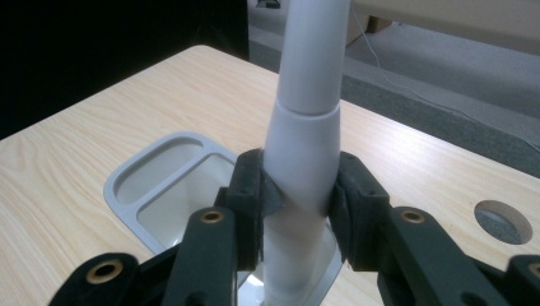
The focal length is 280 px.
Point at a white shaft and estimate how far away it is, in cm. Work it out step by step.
Location: (302, 138)
Edge pixels: (265, 150), (338, 155)
Span in pixels = √((338 - 265)² + (155 - 150)²) = 73 px
Actual span ≈ 2.2 cm
Depth = focal length · actual span / span in pixels = 280 · 2.2 / 73 = 8.4 cm
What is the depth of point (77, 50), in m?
0.77
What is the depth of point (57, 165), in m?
0.34
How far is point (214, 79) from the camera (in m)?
0.46
